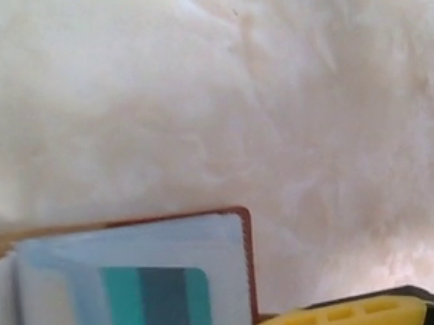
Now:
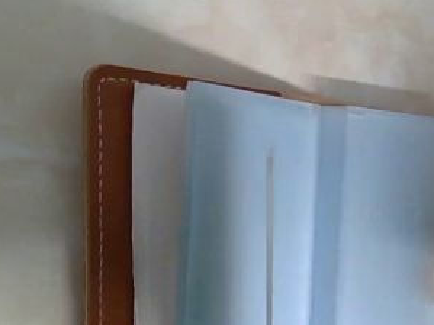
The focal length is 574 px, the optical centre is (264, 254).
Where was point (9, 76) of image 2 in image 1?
out of view
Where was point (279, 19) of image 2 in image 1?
out of view
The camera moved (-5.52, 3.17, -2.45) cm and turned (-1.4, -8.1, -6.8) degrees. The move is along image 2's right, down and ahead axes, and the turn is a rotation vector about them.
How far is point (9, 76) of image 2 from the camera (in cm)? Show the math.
Match in image 1: out of view, so can't triangulate
Depth ≈ 12.3 cm
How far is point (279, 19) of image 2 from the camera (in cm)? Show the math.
Match in image 1: out of view, so can't triangulate
Depth ≈ 16.7 cm
